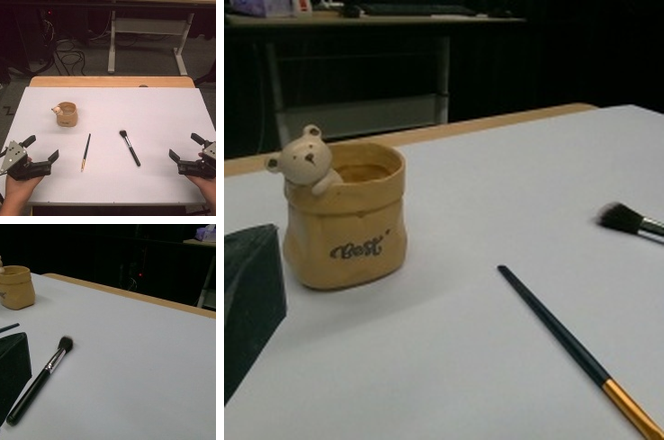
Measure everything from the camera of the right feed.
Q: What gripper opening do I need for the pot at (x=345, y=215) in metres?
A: 0.072 m
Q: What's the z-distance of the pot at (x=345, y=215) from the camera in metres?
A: 0.236 m
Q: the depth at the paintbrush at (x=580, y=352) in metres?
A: 0.223 m
